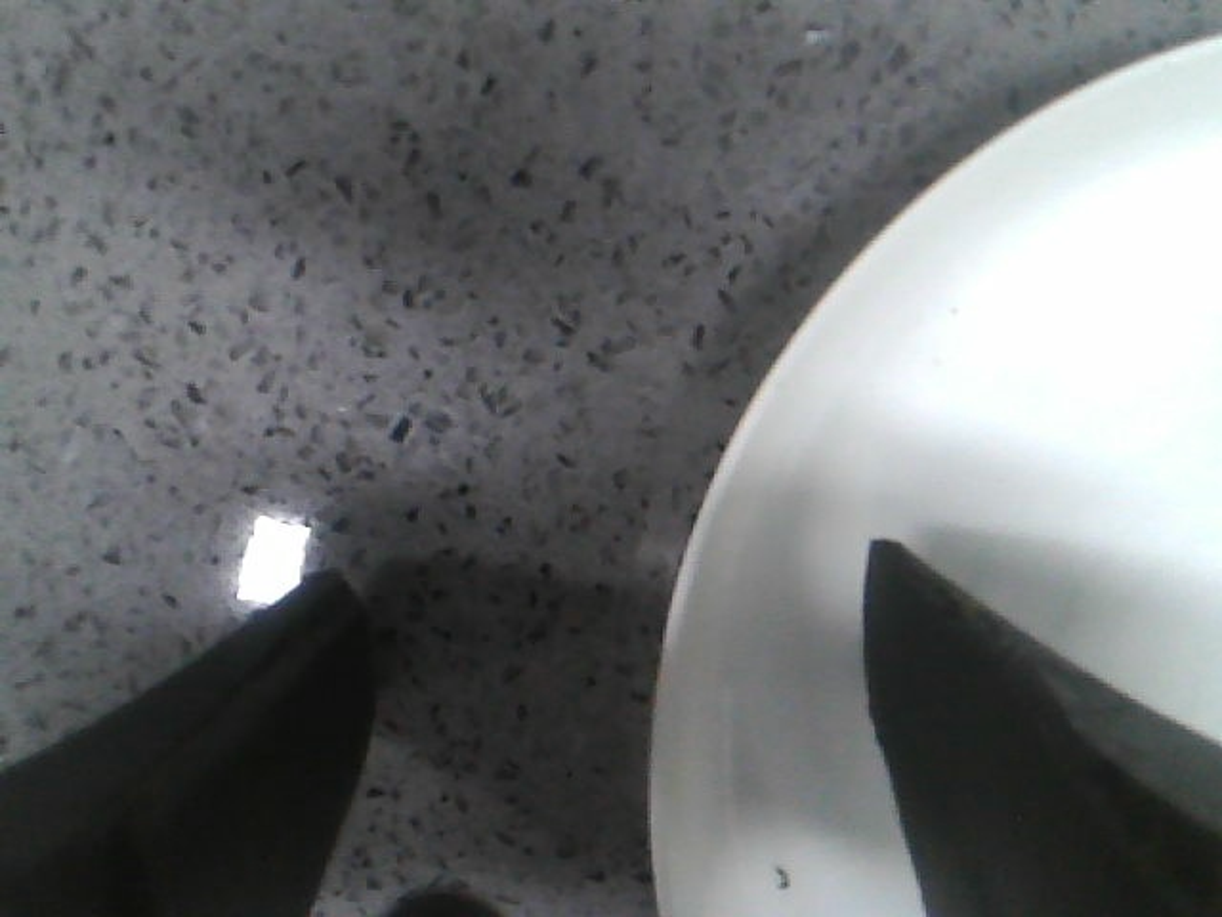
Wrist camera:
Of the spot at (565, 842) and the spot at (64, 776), the spot at (565, 842) is lower.
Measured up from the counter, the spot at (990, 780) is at 4.1 cm.
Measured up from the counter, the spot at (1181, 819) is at 6.3 cm.
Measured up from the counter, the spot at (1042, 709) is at 4.7 cm.
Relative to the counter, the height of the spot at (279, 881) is 3.4 cm.
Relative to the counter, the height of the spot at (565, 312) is 0.0 cm.
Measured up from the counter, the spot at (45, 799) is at 5.7 cm.
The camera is 12.7 cm above the counter.
